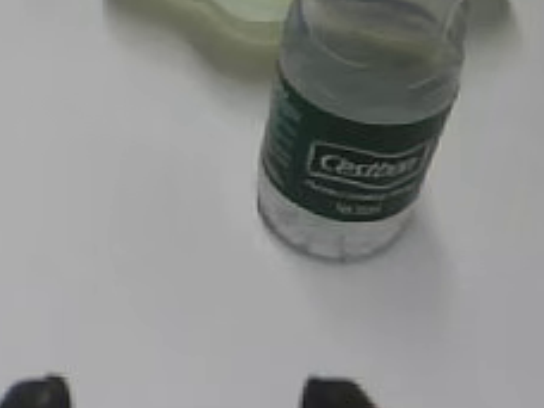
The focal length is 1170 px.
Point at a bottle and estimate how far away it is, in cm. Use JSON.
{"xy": [371, 63], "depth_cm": 37.5}
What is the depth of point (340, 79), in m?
0.383
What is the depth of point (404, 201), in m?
0.430
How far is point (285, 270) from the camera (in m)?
0.442
